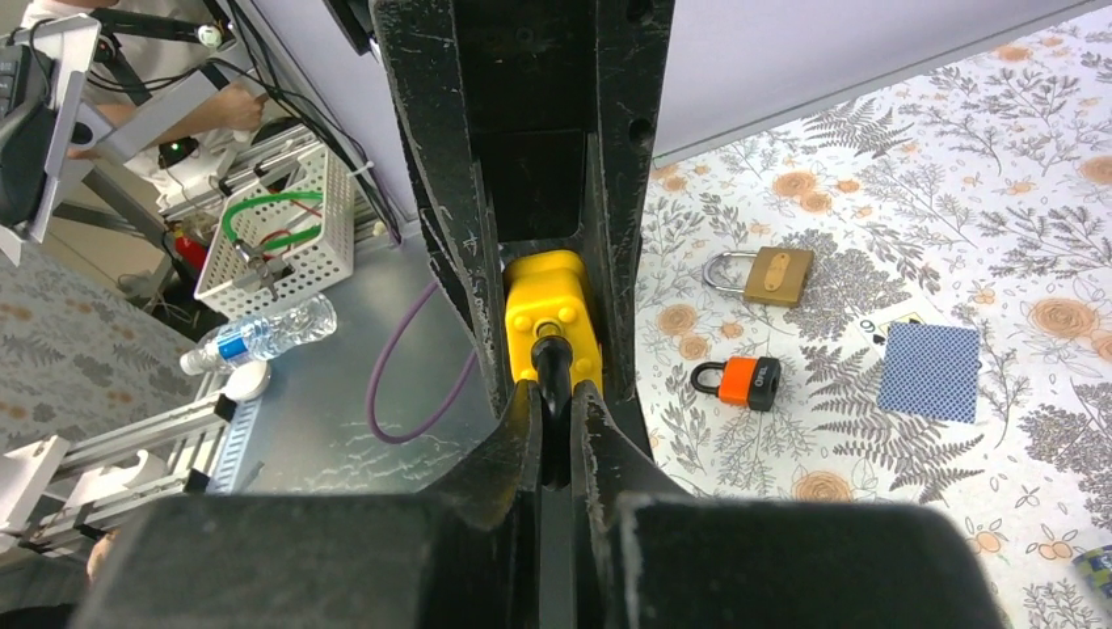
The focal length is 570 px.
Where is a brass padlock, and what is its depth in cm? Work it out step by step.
Location: (778, 275)
Edges: (703, 270), (806, 278)
Apparent size = √((806 - 703)² + (278 - 270)²) = 103 px
True size ≈ 10.4 cm
Distance from the camera = focal length · true size / apparent size = 570 · 10.4 / 103 = 57.6 cm
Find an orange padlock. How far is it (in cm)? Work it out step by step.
Location: (746, 387)
Edges: (693, 370), (778, 387)
Apparent size = √((778 - 693)² + (387 - 370)²) = 87 px
True size ≈ 7.4 cm
Distance from the camera = focal length · true size / apparent size = 570 · 7.4 / 87 = 48.5 cm
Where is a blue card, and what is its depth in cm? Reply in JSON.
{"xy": [929, 379], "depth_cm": 43.7}
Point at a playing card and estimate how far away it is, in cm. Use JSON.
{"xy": [913, 311], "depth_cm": 47.9}
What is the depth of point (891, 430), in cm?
42.3
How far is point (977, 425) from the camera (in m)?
0.404
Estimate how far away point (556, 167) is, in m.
0.196
